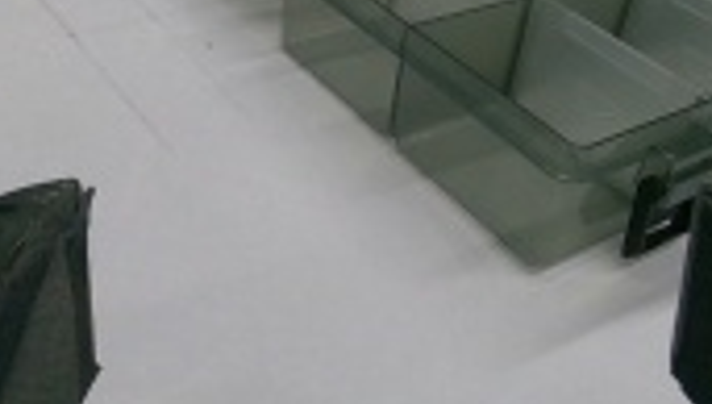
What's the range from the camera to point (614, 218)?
Approximately 9.7 in
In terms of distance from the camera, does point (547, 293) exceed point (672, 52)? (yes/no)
No
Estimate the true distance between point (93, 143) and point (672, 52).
Approximately 7.2 in
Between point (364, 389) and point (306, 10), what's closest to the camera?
Point (364, 389)
